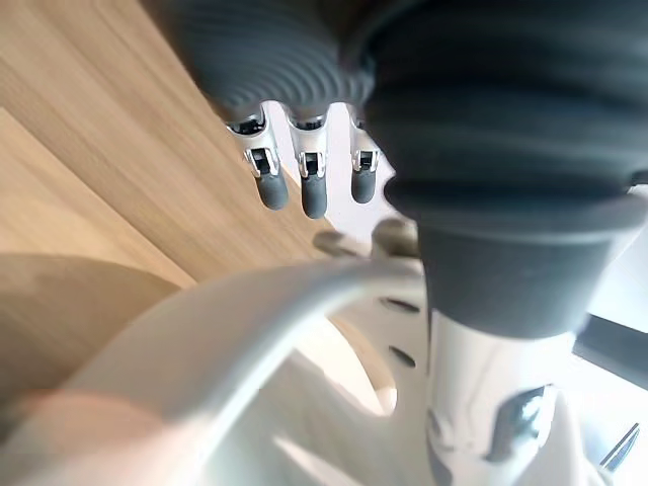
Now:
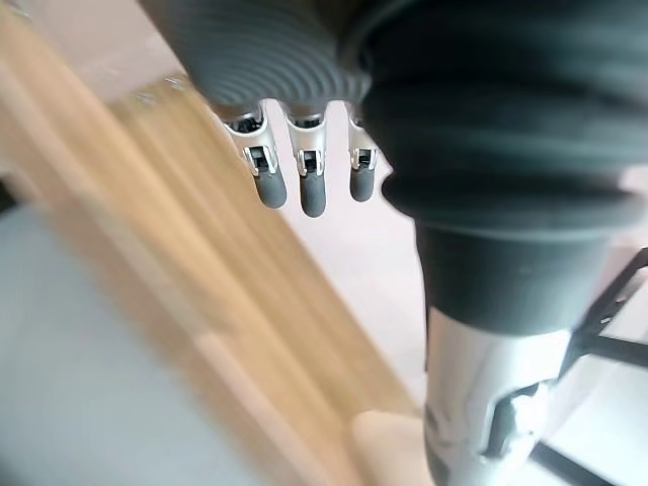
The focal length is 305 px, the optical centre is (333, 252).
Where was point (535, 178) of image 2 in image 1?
on the gripper
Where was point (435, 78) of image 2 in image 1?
on the gripper
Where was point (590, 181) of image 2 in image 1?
on the gripper
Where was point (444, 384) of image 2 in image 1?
on the gripper
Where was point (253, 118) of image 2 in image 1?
on the gripper
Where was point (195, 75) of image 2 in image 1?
on the gripper
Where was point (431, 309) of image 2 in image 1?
on the gripper
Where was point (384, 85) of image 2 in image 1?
on the gripper
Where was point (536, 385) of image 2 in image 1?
on the gripper
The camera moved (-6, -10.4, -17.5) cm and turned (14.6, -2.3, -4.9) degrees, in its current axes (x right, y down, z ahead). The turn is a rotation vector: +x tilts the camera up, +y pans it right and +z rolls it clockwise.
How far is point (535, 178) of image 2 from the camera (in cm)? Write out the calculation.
In image 1: it moves with the camera, so can't triangulate
Depth by eye: about 4.6 cm
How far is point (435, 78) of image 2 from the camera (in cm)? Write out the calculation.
In image 1: it moves with the camera, so can't triangulate
Depth by eye: about 4.8 cm
